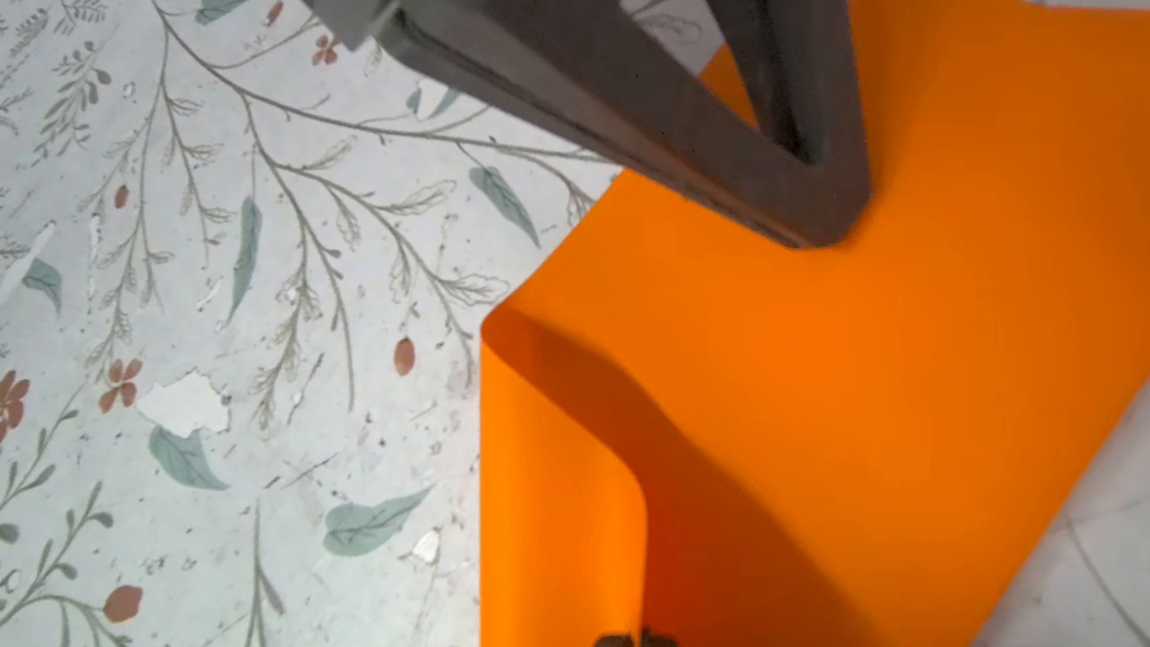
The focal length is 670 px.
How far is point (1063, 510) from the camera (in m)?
0.100
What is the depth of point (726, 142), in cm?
9.6
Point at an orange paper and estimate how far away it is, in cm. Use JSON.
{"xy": [794, 446], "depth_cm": 11.4}
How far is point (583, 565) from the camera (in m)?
0.110
